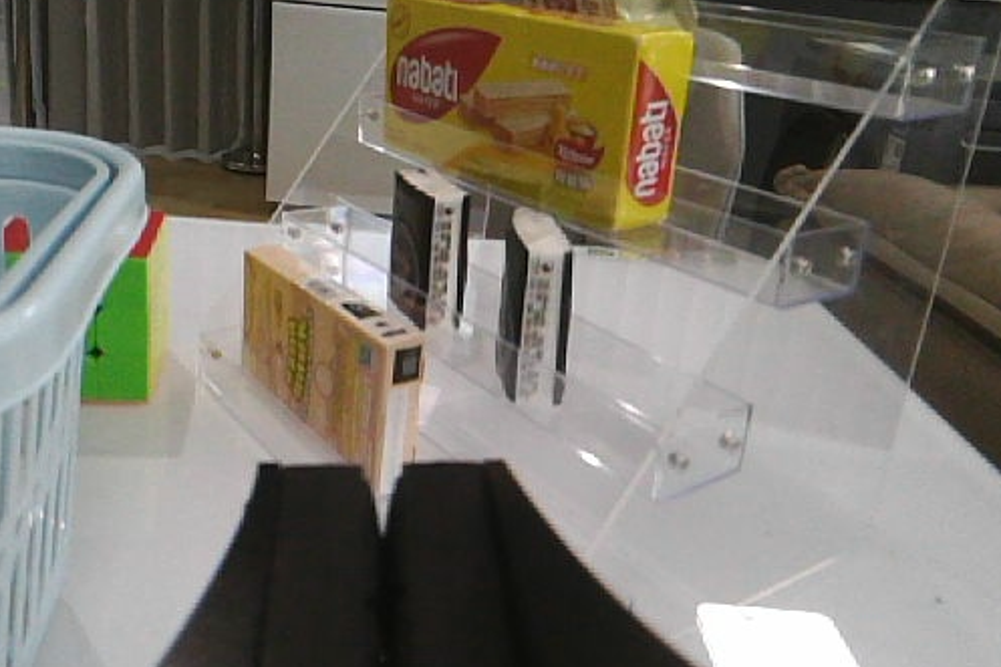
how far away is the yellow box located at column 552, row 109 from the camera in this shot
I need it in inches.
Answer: 19.0 in.
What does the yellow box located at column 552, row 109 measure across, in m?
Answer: 0.094 m.
